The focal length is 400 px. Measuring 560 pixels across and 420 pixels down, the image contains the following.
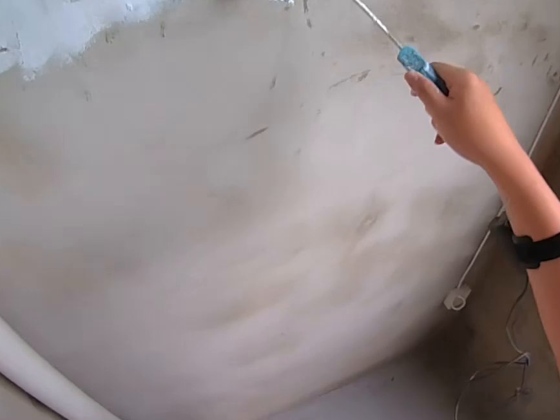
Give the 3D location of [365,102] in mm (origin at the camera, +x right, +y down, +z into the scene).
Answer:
(123, -166, 578)

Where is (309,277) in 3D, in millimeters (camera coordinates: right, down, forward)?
(64, 150, 875)

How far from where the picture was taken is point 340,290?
980 millimetres

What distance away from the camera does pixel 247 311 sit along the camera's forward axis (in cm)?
88.8

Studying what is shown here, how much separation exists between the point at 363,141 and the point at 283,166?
13.7cm

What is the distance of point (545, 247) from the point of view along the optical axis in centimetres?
31.7

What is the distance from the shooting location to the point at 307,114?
0.570 metres

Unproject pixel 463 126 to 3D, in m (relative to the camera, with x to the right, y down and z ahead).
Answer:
(0.167, -0.083, 0.338)

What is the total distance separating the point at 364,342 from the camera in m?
1.243

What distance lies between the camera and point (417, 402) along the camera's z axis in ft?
4.735

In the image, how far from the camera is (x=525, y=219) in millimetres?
321

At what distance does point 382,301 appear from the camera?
1119 millimetres

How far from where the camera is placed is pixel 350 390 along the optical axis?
4.714ft
